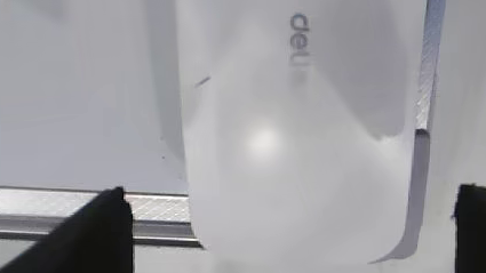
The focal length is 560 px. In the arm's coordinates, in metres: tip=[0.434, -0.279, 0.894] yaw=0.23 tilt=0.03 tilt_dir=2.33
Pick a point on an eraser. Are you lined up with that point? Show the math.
Eraser: pixel (294, 114)
Where the gripper would land: (290, 129)
Error right in the image ~ 0.001 m
Error up in the image ~ 0.004 m
Image right, in the arm's axes = (cos(yaw), sin(yaw)) = (cos(0.23), sin(0.23)) = (0.974, 0.228)
Image up, in the arm's axes = (-sin(yaw), cos(yaw)) = (-0.228, 0.974)
Move = error right * image right + error up * image up = 0.001 * (0.974, 0.228) + 0.004 * (-0.228, 0.974) = (0.000, 0.004) m
New position = tip + move = (0.434, -0.279) + (0.000, 0.004) = (0.434, -0.275) m
Length of the move = sqrt(0.000**2 + 0.004**2) = 0.004 m
Lined up (within 0.02 m)? 0.004 < 0.02, so yes
